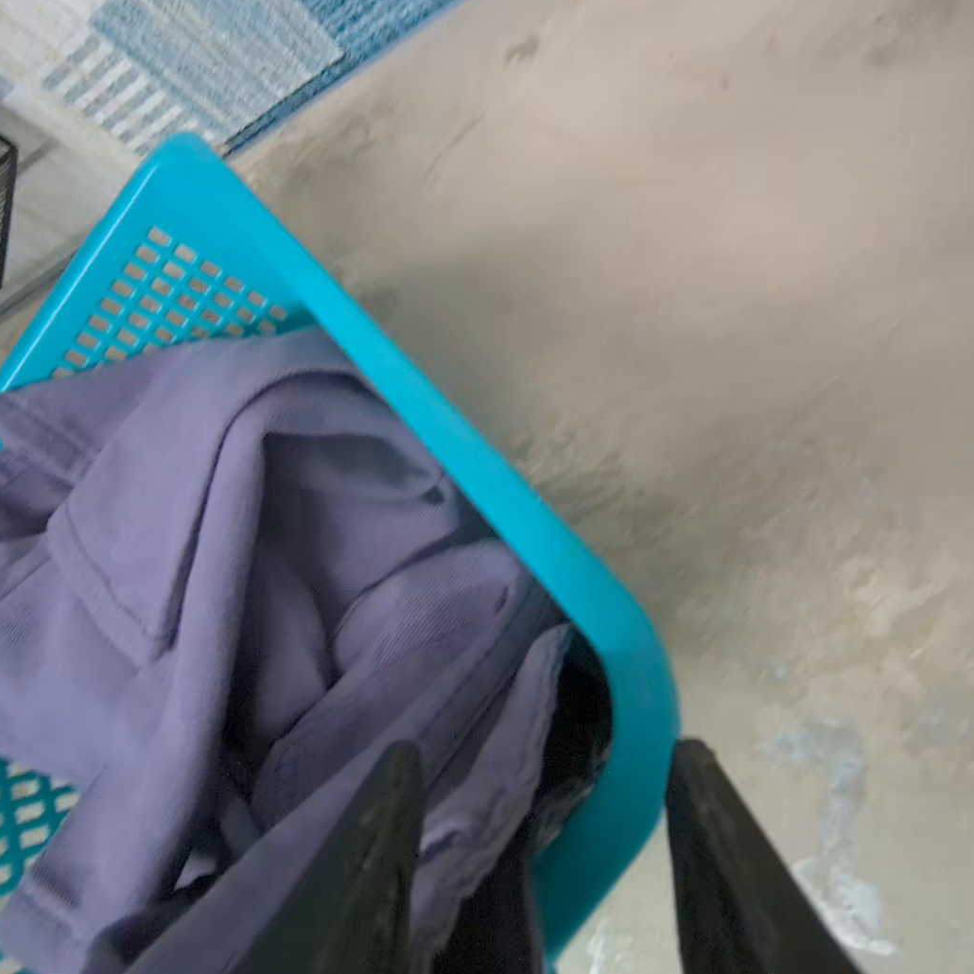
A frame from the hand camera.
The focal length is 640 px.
**Which way must you shift to be aligned with the purple trousers at (200, 570): left or right?**
left

**how far r the fingers from the blue basket at (532, 526)
Report lengths in cm. Round it. Say it as you would aloud.**
six centimetres

**How far is the purple trousers at (200, 570) beyond where the jaws currently end, along the gripper axis, in cm? Round it. Say it as you would aloud.**
ten centimetres

